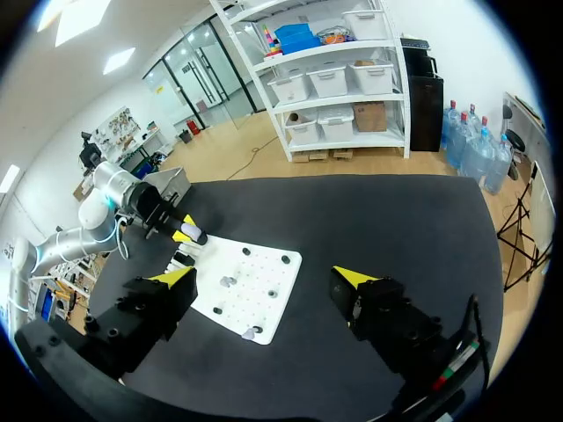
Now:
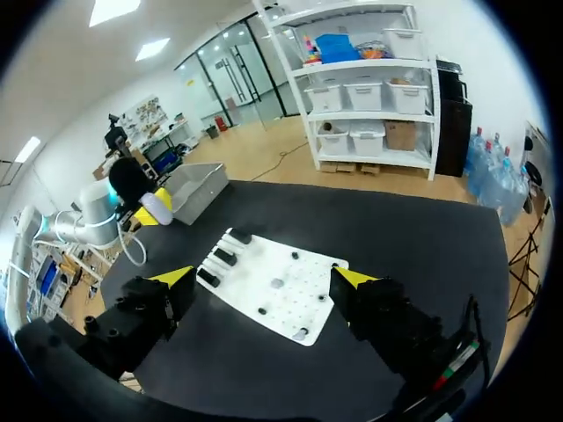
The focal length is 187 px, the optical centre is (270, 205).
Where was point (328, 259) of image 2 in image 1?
[279, 252]
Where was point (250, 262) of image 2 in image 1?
[206, 262]
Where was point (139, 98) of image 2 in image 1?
[110, 112]
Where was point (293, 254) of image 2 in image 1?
[244, 250]
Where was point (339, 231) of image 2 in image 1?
[291, 221]
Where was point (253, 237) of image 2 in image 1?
[209, 237]
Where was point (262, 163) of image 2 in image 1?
[235, 161]
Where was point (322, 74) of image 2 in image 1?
[285, 65]
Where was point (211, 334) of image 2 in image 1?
[178, 336]
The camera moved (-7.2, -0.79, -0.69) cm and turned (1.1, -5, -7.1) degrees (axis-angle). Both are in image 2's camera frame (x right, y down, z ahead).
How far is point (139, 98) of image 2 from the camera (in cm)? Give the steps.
In image 1: (110, 112)
Lens distortion: too large to triangulate
Depth by eye ≈ 293.6 cm
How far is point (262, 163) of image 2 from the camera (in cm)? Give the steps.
In image 1: (235, 161)
Lens distortion: small
Corrected for the turn = (235, 161) rotated by (-1.1, 5, 7.1) degrees = (257, 162)
Shift in x = 257 − 262 = -5 px, too small to triangulate
Depth by eye ≈ 236.3 cm
